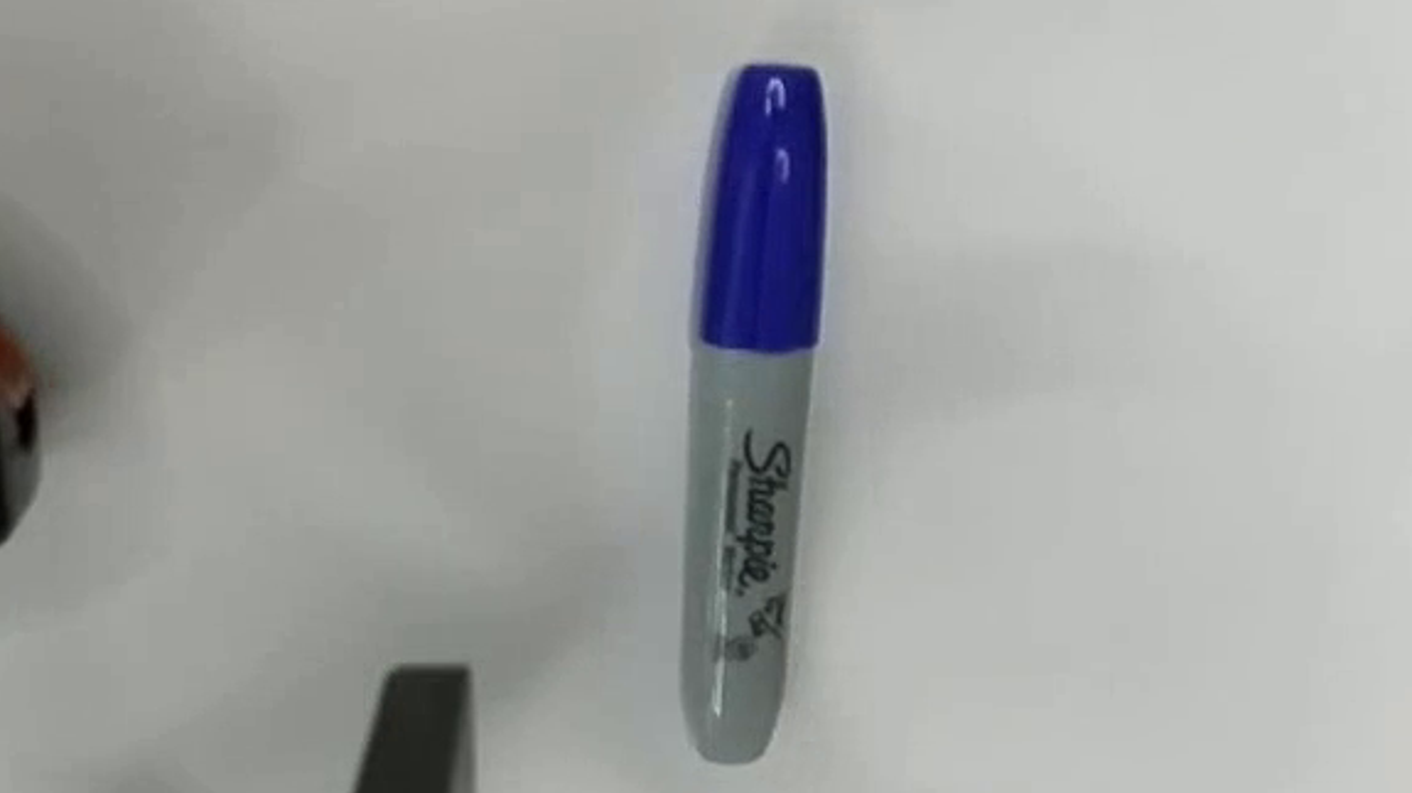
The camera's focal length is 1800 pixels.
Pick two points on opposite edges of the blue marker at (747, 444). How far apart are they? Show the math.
Actual size ≈ 13.4 cm
Edge pixels: (721, 762), (778, 67)
Size in pixels = √((778 - 721)² + (762 - 67)²) = 697 px
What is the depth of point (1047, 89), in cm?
33.4
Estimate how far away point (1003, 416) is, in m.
0.355
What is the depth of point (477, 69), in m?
0.312
